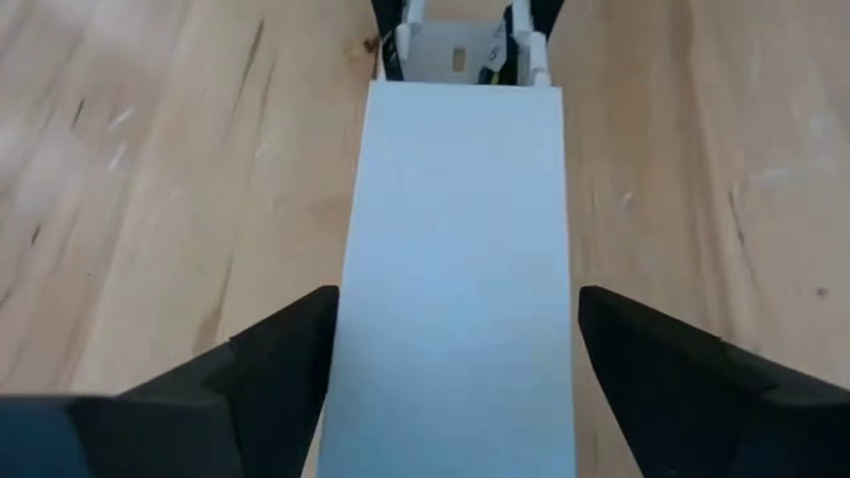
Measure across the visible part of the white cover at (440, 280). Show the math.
True size ≈ 4.9 cm
Endpoints: (343, 280), (567, 280)
Size in the image = 567 - 343 = 224 px
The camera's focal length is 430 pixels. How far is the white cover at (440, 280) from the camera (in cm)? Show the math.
Depth = focal length * true size / size in the image = 430 * 4.9 / 224 = 9.4 cm
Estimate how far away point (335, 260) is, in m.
0.148
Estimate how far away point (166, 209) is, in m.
0.156
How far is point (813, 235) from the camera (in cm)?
14.8
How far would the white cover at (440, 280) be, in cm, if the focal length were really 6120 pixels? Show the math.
Depth = focal length * true size / size in the image = 6120 * 4.9 / 224 = 133.9 cm
